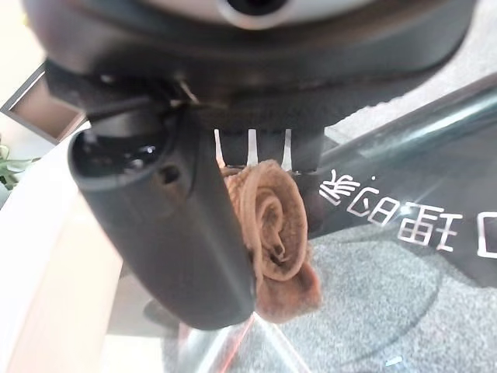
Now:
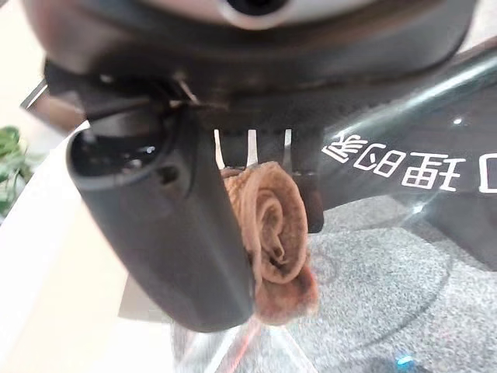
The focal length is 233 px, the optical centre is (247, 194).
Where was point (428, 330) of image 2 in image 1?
[417, 346]
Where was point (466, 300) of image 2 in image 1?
[455, 316]
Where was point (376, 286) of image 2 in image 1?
[367, 300]
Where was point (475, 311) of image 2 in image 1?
[464, 327]
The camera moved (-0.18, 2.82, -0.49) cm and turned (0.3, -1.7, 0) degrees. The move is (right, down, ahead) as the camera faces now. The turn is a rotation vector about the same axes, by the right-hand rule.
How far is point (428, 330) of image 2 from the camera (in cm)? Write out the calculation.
In image 1: (417, 346)
Lens distortion: small
Without the rotation = (417, 346) rotated by (-0.3, 1.7, 0) degrees = (428, 351)
Shift in y = 351 - 330 = 21 px
Pixels from centre = 351 - 194 = 157 px
Depth = (focal length × move down - pixels from centre × move ahead) / shift = (233 × 2.82 - 157 × (-0.49)) / 21 = (657.06 - (-76.93)) / 21 = 733.99 / 21 = 35.0 cm
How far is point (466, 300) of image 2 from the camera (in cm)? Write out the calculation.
In image 1: (455, 316)
Lens distortion: small
Without the rotation = (455, 316) rotated by (-0.3, 1.7, 0) degrees = (468, 321)
Shift in y = 321 - 300 = 21 px
Pixels from centre = 321 - 194 = 127 px
Depth = (focal length × move down - pixels from centre × move ahead) / shift = (233 × 2.82 - 127 × (-0.49)) / 21 = (657.06 - (-62.23)) / 21 = 719.29 / 21 = 34.3 cm
